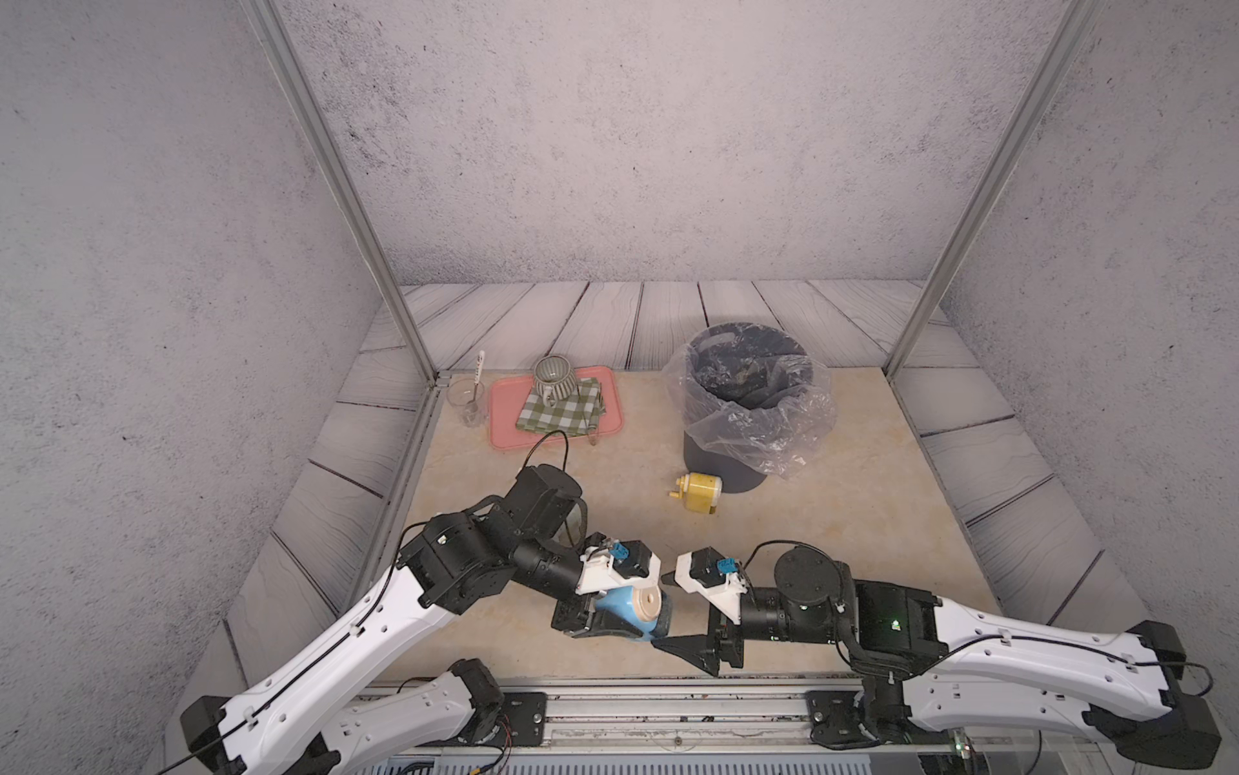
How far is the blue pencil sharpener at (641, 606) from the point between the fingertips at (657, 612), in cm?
5.0
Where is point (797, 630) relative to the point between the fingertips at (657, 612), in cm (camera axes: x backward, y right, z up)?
7.9, 14.5, 1.5
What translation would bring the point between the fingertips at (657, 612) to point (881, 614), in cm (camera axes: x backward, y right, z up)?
10.4, 22.2, 4.2
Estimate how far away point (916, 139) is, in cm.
86.2
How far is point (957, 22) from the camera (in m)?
0.738
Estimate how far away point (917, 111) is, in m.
0.827
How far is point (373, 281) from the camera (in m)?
1.030
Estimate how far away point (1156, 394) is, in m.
0.635
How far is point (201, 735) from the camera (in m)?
0.384
